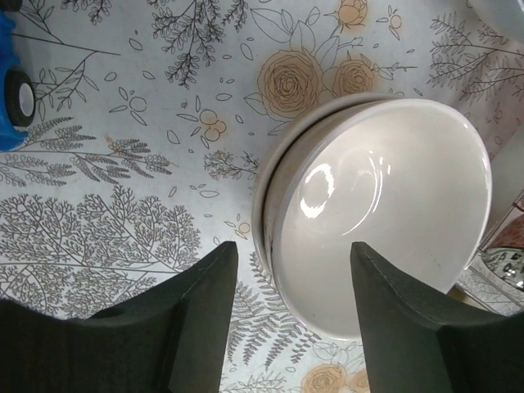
Q1. Give the lateral move that would center the gripper on the glossy white bowl located at (380, 182). Give it in cm. Use signs: + is left.
A1. -4.7

Q2. How far does the glossy white bowl located at (380, 182) lie from the point of view of this shot (cm)?
A2. 20.1

